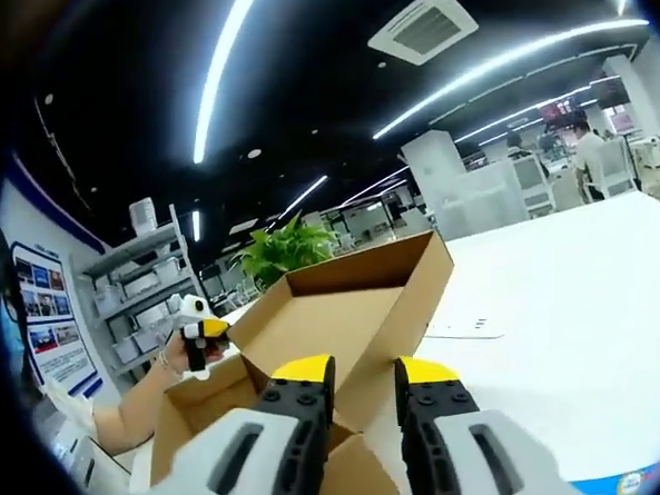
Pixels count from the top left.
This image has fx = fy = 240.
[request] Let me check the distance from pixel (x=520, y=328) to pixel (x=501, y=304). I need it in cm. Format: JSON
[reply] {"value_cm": 8.3}
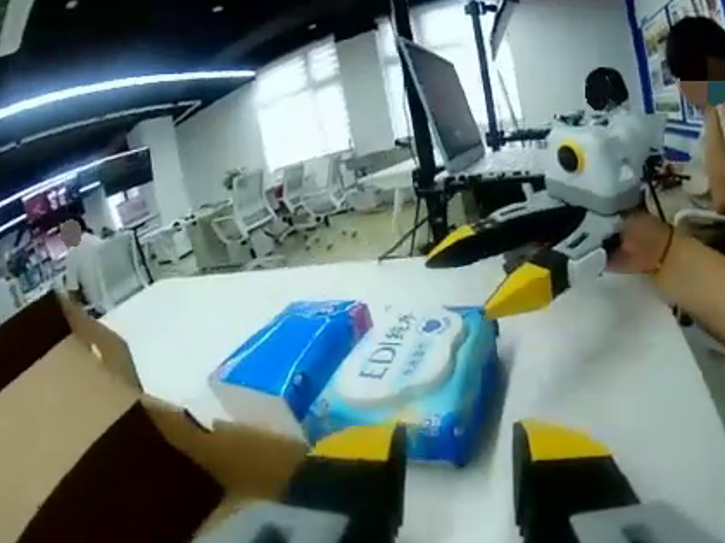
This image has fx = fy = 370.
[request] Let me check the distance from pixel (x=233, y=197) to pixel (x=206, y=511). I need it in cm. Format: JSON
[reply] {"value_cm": 317.1}
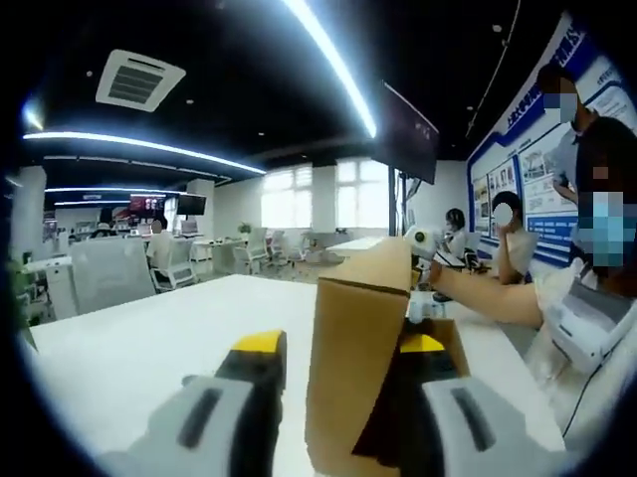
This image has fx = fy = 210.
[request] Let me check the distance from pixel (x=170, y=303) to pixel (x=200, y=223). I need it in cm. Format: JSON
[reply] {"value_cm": 558.0}
